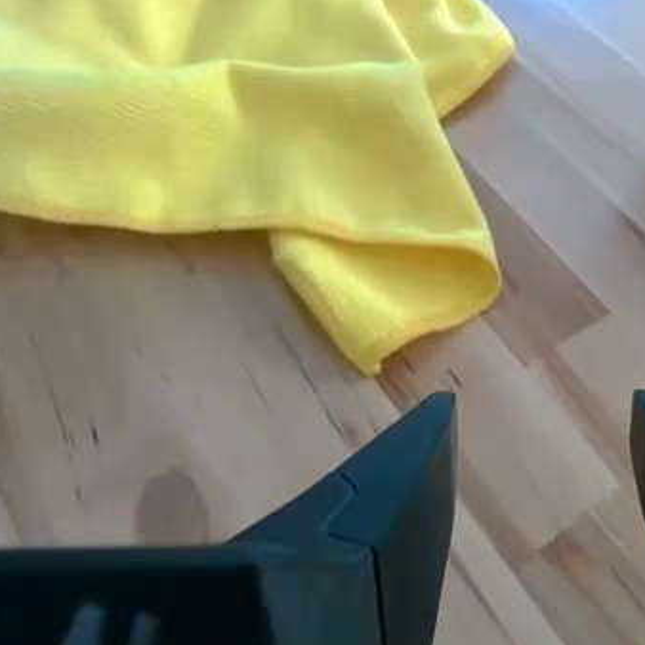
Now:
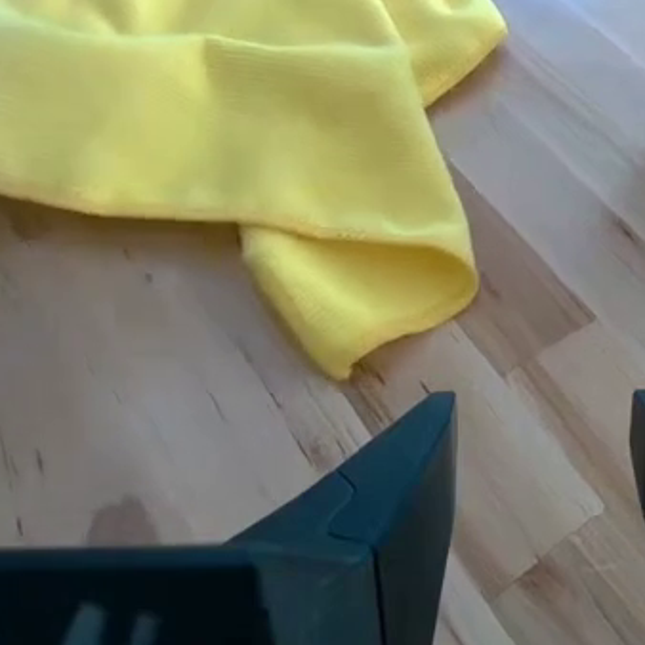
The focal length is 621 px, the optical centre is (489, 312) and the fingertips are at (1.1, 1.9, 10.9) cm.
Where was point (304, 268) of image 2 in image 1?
[335, 269]
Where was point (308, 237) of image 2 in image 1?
[339, 241]
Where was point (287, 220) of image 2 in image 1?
[316, 226]
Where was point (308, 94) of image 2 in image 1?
[328, 111]
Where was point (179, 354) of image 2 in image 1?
[220, 345]
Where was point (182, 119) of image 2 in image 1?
[211, 139]
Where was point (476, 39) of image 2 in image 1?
[485, 54]
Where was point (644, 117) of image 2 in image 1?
out of view
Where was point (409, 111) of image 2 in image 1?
[425, 123]
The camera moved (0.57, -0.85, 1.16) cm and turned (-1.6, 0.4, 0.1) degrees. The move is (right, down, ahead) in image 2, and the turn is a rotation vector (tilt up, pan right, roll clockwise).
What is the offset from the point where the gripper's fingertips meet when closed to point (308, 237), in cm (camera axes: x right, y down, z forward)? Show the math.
Same point in image 1: (339, 241)
Lens distortion: small
With the camera's turn undone = (339, 241) rotated by (1.6, -0.4, -0.1) degrees = (334, 224)
Parallax in x = 334 − 308 = 26 px
Pixels from centre = 334 − 489 = -155 px
Depth = (focal length × move right − pixels from centre × move ahead) / parallax = (621 × 0.57 − (-155) × 1.16) / 26 = (353.97 − (-179.8)) / 26 = 533.77 / 26 = 20.5 cm
Right of the camera = (x − centre x) × depth / focal length = (308 − 489) × 20.5 / 621 = -6.0 cm
Down from the camera = (y − centre y) × depth / focal length = (237 − 312) × 20.5 / 621 = -2.5 cm
Offset = (right, down, depth) − fingertips = (-6.0, -2.5, 20.5) − (1.1, 1.9, 10.9) = (-7.1, -4.4, 9.6) cm
Between the fingers? no
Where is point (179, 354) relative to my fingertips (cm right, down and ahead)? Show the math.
Same point in image 1: (220, 345)
Lens distortion: small
With the camera's turn undone = (220, 345) rotated by (1.6, -0.4, -0.1) degrees = (215, 328)
Parallax in x = 215 − 179 = 36 px
Pixels from centre = 215 − 489 = -274 px
Depth = (focal length × move right − pixels from centre × move ahead) / parallax = (621 × 0.57 − (-274) × 1.16) / 36 = (353.97 − (-317.84)) / 36 = 671.81 / 36 = 18.7 cm
Right of the camera = (x − centre x) × depth / focal length = (179 − 489) × 18.7 / 621 = -9.3 cm
Down from the camera = (y − centre y) × depth / focal length = (354 − 312) × 18.7 / 621 = 1.3 cm
Offset = (right, down, depth) − fingertips = (-9.3, 1.3, 18.7) − (1.1, 1.9, 10.9) = (-10.4, -0.6, 7.8) cm
Between the fingers? no
